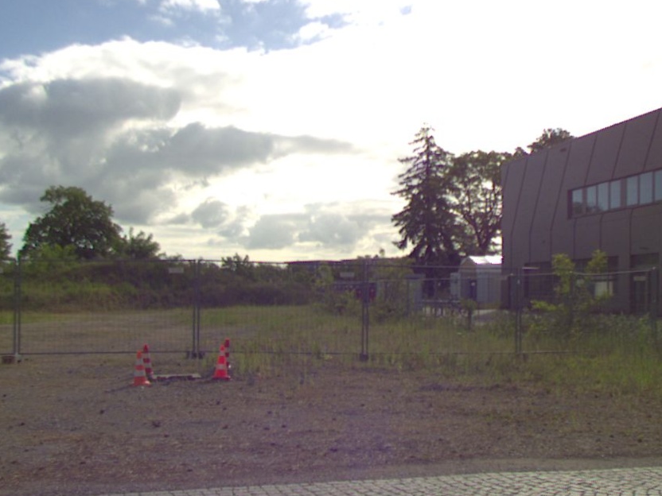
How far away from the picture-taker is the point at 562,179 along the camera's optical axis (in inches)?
1869

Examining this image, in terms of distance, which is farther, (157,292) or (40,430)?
(157,292)

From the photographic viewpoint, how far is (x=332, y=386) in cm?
1222

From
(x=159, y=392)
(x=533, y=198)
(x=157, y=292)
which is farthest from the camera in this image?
(x=157, y=292)

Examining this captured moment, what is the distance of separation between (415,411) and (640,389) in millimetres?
4166

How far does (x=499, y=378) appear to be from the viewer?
44.5ft

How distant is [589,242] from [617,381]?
109 ft

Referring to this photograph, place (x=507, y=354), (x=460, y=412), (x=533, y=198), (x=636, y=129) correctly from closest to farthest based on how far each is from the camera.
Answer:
(x=460, y=412), (x=507, y=354), (x=636, y=129), (x=533, y=198)

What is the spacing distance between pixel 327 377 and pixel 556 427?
5.12 metres

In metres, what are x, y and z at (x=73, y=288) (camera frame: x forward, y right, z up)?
(64.62, -20.89, -3.23)

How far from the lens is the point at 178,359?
16.8 m

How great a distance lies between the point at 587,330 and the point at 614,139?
80.6ft

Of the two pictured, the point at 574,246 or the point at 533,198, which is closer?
the point at 574,246

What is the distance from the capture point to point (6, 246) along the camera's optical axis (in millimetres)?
78076

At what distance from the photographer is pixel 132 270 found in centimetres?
7062

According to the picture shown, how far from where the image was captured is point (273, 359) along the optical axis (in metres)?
15.9

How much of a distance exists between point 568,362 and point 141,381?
28.4 ft

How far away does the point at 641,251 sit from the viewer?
39555mm

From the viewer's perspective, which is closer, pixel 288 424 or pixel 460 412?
pixel 288 424

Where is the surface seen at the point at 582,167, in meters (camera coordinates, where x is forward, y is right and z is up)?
(45.10, 14.25, 4.39)

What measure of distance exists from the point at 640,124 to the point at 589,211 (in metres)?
6.78

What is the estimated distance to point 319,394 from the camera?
1124cm

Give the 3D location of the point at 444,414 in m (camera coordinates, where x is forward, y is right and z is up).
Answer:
(9.67, 1.40, -2.00)
